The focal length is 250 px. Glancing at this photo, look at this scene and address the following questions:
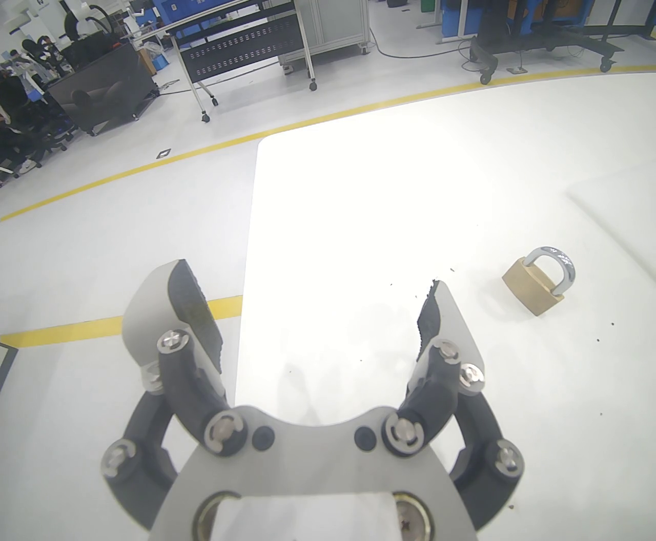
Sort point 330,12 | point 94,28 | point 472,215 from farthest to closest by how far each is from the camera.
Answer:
1. point 94,28
2. point 330,12
3. point 472,215

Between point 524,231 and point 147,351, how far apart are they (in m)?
0.33

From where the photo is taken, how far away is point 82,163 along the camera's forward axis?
235.6 cm

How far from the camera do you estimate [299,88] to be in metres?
2.20

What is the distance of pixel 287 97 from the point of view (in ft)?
7.04

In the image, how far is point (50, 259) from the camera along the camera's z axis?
154.6 centimetres

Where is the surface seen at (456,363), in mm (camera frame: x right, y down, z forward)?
(46, 31, 80)

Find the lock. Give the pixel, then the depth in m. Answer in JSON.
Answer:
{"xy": [537, 290], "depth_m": 0.192}

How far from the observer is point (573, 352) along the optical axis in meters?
0.18

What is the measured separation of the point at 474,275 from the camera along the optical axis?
234 millimetres

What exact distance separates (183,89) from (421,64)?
2.77 meters

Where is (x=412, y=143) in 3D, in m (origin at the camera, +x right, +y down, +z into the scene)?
(0.140, -0.189, 0.357)

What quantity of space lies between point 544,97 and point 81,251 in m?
2.24

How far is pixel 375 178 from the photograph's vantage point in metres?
0.33

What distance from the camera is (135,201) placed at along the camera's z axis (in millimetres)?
1702

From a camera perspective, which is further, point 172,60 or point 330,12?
point 172,60

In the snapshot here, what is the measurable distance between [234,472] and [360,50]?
3.37 meters

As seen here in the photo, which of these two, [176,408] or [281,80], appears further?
[281,80]
